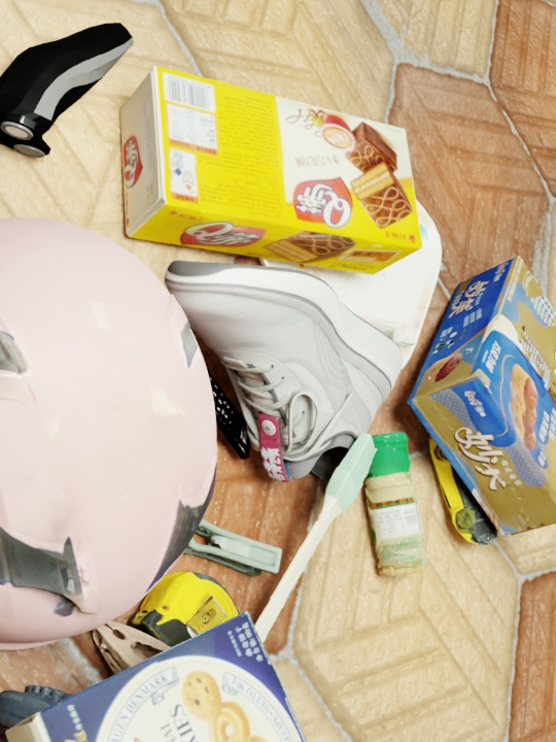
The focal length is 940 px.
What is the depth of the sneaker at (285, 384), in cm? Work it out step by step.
Opposite edges: (181, 260), (298, 479)
Actual size parallel to the image plane ≈ 17.3 cm
Size in the image = √((298 − 181)² + (479 − 260)²) = 248 px
Distance from the camera = focal length × actual size / size in the image = 940 × 17.3 / 248 = 65.6 cm
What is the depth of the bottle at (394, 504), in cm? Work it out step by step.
Opposite edges: (380, 434), (403, 574)
Actual size parallel to the image plane ≈ 11.3 cm
Size in the image = √((403 − 380)² + (574 − 434)²) = 142 px
Distance from the camera = focal length × actual size / size in the image = 940 × 11.3 / 142 = 74.8 cm
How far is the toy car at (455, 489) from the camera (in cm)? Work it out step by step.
Opposite edges: (429, 441), (496, 538)
Actual size parallel to the image plane ≈ 10.2 cm
Size in the image = √((496 − 429)² + (538 − 441)²) = 118 px
Distance from the camera = focal length × actual size / size in the image = 940 × 10.2 / 118 = 81.3 cm
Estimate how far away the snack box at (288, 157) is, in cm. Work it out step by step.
Opposite edges: (120, 149), (416, 195)
Actual size parallel to the image plane ≈ 22.7 cm
Size in the image = √((416 − 120)² + (195 − 149)²) = 300 px
Distance from the camera = focal length × actual size / size in the image = 940 × 22.7 / 300 = 71.1 cm
